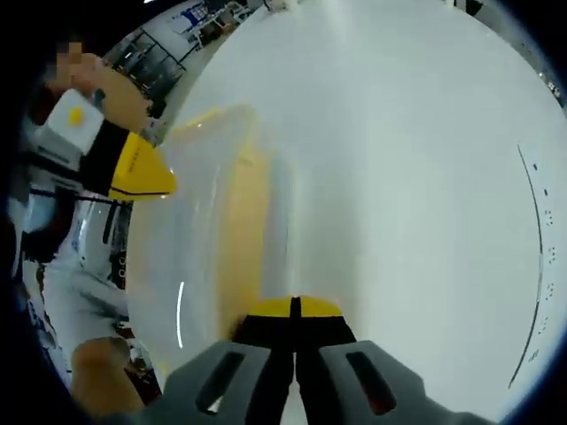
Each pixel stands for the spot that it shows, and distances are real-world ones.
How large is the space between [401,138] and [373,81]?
8.9cm

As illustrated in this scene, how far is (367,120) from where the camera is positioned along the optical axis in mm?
149

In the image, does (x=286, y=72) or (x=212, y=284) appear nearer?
(x=212, y=284)

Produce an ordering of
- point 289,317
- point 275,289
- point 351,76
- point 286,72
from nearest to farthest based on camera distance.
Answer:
point 289,317 < point 275,289 < point 351,76 < point 286,72

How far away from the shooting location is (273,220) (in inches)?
6.19

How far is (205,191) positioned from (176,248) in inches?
3.25

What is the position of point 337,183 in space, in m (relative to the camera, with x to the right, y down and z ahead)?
(0.034, -0.026, 0.145)

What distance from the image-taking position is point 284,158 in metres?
0.168

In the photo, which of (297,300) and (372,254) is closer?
(297,300)

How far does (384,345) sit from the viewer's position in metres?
0.101

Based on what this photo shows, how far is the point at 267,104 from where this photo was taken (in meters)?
0.200

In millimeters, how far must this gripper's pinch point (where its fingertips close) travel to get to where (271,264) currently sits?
39

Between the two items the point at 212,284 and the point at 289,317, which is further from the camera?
the point at 212,284

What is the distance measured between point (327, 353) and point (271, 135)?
0.190 metres

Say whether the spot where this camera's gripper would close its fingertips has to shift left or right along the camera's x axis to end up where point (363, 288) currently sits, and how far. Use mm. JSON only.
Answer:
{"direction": "right", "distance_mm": 38}

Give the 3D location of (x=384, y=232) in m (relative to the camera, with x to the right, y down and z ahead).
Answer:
(0.066, 0.012, 0.123)

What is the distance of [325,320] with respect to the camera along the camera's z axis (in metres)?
0.078

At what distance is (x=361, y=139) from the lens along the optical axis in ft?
0.480

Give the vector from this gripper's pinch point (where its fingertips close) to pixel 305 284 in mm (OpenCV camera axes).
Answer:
(-3, -3, 7)

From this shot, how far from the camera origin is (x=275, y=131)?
0.182 meters

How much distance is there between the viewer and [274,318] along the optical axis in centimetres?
7.8

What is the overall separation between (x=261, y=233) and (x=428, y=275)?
0.137 metres

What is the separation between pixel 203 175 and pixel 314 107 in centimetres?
15.2

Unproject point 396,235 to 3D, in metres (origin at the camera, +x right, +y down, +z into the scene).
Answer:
(0.074, 0.015, 0.119)

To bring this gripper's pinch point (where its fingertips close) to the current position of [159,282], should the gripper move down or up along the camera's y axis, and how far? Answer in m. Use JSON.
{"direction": "down", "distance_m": 0.041}

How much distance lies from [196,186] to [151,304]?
0.663 ft

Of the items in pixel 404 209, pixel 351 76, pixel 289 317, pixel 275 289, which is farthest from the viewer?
pixel 351 76
